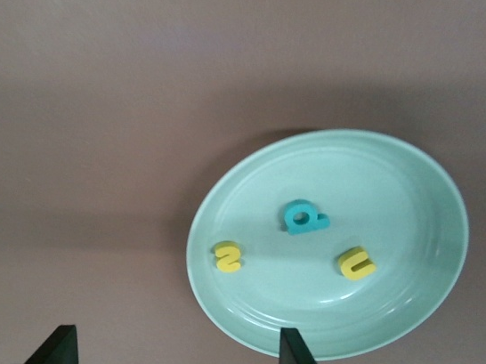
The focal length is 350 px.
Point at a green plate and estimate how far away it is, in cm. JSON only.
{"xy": [398, 191], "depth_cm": 24.5}
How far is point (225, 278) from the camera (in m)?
0.289
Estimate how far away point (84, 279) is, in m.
0.316
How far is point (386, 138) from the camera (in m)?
0.214
